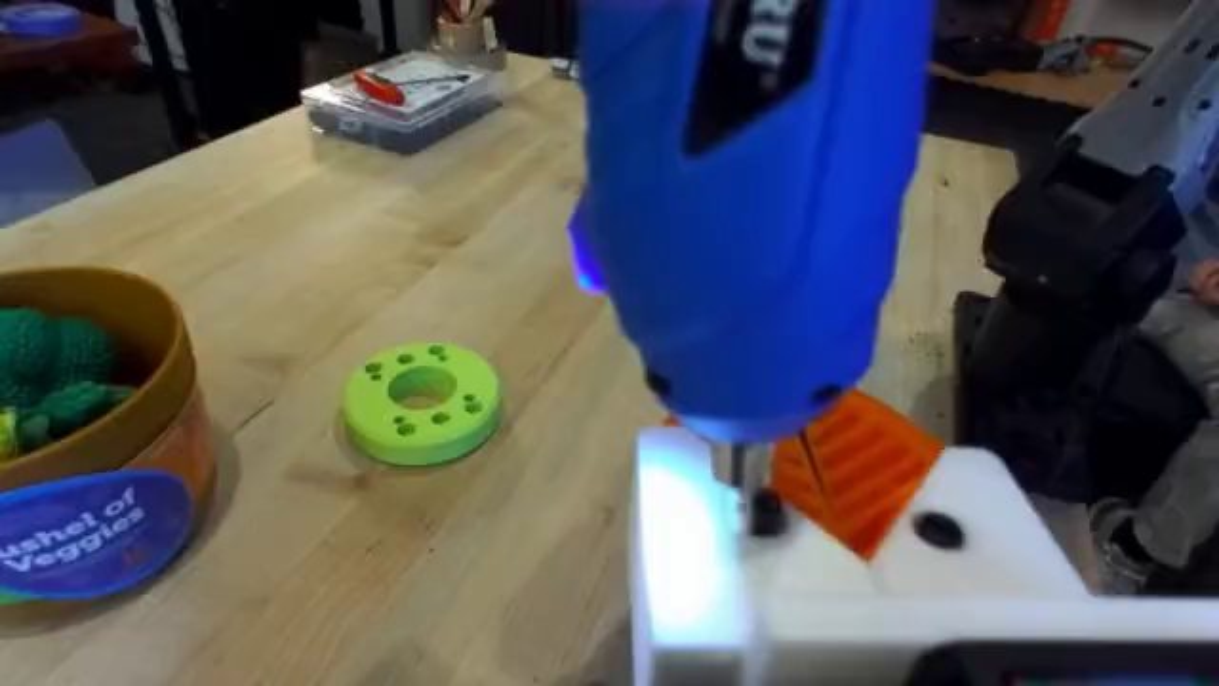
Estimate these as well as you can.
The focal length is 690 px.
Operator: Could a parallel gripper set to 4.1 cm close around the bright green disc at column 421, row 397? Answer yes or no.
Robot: No
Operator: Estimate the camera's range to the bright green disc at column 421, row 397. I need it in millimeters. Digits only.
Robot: 409
